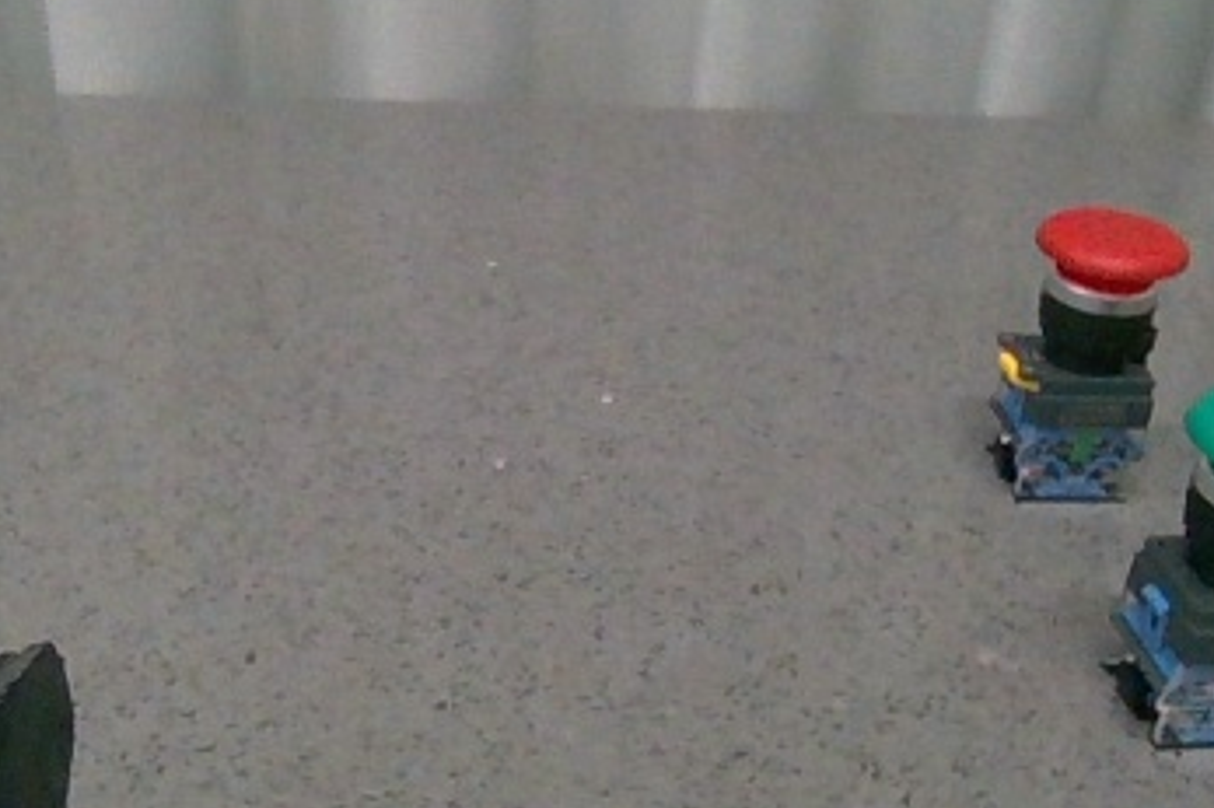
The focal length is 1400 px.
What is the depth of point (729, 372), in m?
0.45
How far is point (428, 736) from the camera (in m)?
0.31
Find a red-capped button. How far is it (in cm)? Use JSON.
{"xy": [1107, 250], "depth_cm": 35.7}
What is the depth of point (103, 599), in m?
0.35
